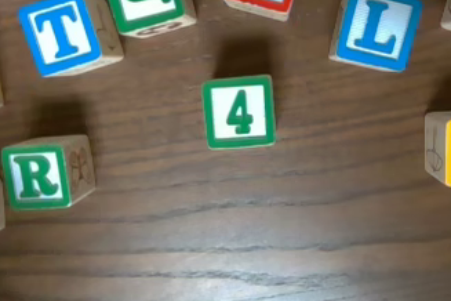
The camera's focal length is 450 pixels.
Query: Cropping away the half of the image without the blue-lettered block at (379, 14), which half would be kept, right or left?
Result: right
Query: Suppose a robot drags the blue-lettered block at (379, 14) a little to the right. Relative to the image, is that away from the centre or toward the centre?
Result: away from the centre
